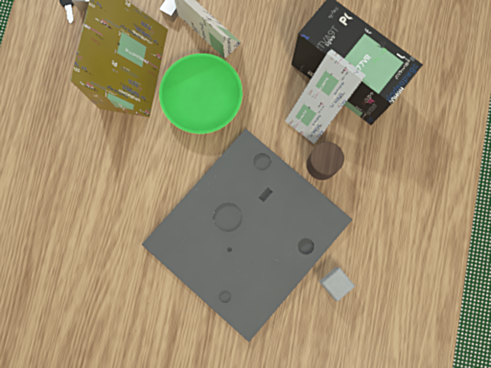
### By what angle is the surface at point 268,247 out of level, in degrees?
Approx. 0°.

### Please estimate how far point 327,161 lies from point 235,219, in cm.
Approx. 12.2 centimetres.

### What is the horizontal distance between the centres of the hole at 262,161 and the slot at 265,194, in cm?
Approx. 3.8 centimetres.

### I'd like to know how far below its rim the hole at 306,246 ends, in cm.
Approx. 0.6 centimetres.

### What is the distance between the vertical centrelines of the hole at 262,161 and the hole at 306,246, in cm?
Approx. 10.7 centimetres.

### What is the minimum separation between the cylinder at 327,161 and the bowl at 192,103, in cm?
Approx. 9.4 centimetres.

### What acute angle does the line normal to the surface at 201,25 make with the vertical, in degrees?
Approx. 89°.

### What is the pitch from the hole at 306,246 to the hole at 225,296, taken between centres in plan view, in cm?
Approx. 10.5 centimetres.

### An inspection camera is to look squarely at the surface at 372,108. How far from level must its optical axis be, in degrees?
Approx. 0°.

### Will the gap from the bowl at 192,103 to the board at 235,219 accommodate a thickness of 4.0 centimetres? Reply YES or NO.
NO.

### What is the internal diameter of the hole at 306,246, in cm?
Approx. 1.8 centimetres.

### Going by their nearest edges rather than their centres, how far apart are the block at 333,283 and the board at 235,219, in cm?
Approx. 1.6 centimetres.

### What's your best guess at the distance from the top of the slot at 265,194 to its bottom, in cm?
Approx. 0.5 centimetres.

